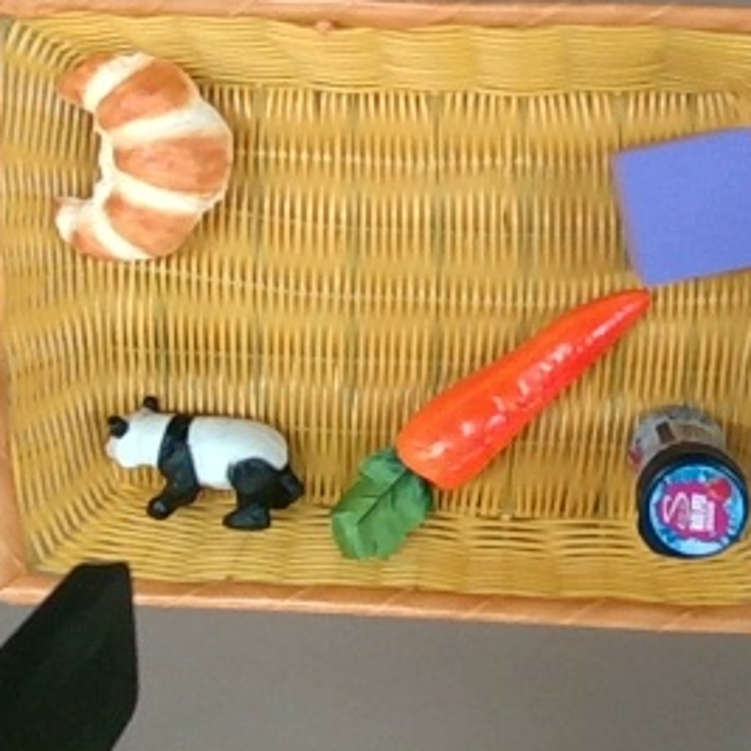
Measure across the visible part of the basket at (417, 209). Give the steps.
Actual size ≈ 28.0 cm
Edge pixels: (398, 614), (413, 1)
Size in pixels = √((413 - 398)² + (614 - 1)²) = 613 px
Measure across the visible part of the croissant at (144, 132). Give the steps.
Actual size ≈ 9.5 cm
Edge pixels: (141, 260), (146, 58)
Size in pixels = √((146 - 141)² + (260 - 58)²) = 202 px
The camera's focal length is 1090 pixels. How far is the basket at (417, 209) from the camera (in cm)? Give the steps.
Distance = focal length × actual size / size in pixels = 1090 × 28.0 / 613 = 49.8 cm
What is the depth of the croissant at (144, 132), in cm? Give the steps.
Distance = focal length × actual size / size in pixels = 1090 × 9.5 / 202 = 51.3 cm
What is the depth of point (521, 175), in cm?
54.6
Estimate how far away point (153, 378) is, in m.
0.557
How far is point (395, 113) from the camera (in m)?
0.545
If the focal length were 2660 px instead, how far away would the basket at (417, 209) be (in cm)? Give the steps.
Distance = focal length × actual size / size in pixels = 2660 × 28.0 / 613 = 121.5 cm
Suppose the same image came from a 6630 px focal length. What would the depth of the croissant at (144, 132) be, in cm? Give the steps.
Distance = focal length × actual size / size in pixels = 6630 × 9.5 / 202 = 311.8 cm
